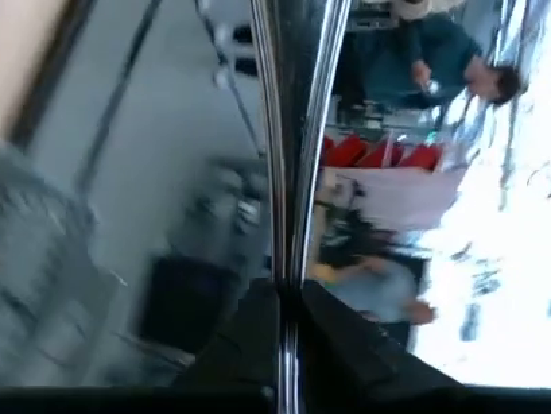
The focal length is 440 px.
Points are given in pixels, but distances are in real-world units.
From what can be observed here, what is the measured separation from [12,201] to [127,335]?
2299mm

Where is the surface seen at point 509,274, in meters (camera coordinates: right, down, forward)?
(1.656, 0.482, 3.204)

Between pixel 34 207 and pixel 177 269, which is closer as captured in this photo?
pixel 34 207

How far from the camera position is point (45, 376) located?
0.794 feet

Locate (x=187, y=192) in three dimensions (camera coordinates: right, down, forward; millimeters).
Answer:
(-561, -93, 2744)

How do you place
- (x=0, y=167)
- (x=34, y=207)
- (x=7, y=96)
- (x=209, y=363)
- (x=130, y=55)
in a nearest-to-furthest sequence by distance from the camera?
(x=209, y=363) → (x=0, y=167) → (x=34, y=207) → (x=7, y=96) → (x=130, y=55)

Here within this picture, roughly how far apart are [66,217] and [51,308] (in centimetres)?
5.8

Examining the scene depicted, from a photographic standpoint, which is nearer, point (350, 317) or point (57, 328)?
point (350, 317)

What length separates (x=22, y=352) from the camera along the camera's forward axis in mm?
248

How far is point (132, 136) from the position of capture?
205.9cm

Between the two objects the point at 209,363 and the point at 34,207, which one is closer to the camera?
the point at 209,363

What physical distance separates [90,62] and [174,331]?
4.813 ft

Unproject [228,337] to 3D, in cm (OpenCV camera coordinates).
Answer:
(-0.8, 2.2, 7.2)

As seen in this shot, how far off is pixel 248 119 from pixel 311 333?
3511 millimetres

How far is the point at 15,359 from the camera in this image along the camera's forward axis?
24.6 centimetres

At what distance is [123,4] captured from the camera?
1.83 m

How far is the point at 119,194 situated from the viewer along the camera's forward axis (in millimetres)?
2042

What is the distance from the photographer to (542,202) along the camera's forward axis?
327.0 centimetres

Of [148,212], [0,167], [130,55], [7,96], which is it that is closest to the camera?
[0,167]

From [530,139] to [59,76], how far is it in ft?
12.01

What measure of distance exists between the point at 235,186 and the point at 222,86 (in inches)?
28.30

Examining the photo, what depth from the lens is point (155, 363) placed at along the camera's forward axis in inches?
106.08

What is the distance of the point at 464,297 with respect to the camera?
324.1 centimetres
